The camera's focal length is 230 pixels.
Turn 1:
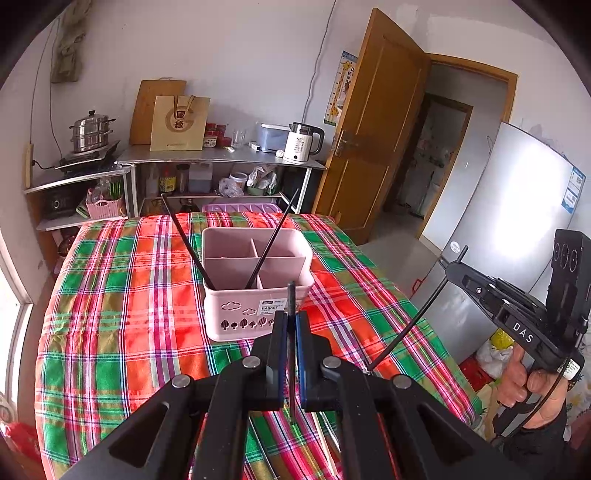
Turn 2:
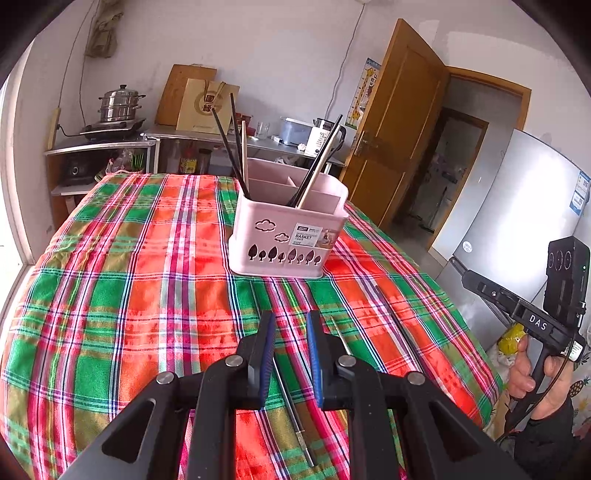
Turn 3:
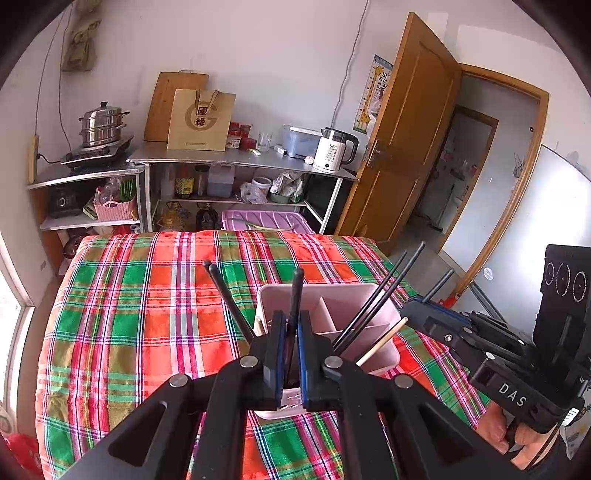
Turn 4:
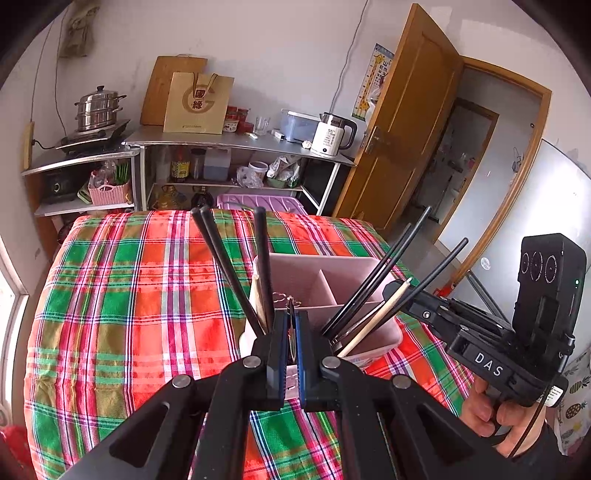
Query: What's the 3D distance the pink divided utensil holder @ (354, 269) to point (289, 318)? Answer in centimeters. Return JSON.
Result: {"answer_cm": 14.9}
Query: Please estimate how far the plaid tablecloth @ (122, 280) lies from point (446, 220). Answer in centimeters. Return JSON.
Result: {"answer_cm": 313.8}
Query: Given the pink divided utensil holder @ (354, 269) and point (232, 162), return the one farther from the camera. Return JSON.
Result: {"answer": "point (232, 162)"}
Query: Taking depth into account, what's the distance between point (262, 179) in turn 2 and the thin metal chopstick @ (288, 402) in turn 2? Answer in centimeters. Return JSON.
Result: {"answer_cm": 29.7}
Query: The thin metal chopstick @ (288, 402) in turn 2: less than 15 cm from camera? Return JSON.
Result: {"answer": false}
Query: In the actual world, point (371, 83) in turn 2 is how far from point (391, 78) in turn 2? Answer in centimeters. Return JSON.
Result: {"answer_cm": 47.9}
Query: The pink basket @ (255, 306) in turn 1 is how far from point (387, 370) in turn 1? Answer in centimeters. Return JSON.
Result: {"answer_cm": 25.3}
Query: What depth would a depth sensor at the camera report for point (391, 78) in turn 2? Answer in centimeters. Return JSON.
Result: {"answer_cm": 101.9}
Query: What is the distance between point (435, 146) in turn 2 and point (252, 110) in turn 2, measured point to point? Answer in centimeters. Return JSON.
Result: {"answer_cm": 283.2}
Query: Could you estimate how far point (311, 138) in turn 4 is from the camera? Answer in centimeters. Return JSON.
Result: {"answer_cm": 122.2}
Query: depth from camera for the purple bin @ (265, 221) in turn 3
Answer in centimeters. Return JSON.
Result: {"answer_cm": 135.6}
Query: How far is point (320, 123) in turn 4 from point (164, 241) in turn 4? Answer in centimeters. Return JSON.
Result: {"answer_cm": 102.2}
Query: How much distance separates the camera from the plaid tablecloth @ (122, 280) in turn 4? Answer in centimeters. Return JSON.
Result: {"answer_cm": 27.3}
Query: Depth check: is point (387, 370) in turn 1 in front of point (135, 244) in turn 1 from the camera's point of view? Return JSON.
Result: {"answer": true}
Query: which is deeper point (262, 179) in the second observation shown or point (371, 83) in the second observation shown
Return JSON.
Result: {"answer": "point (371, 83) in the second observation shown"}
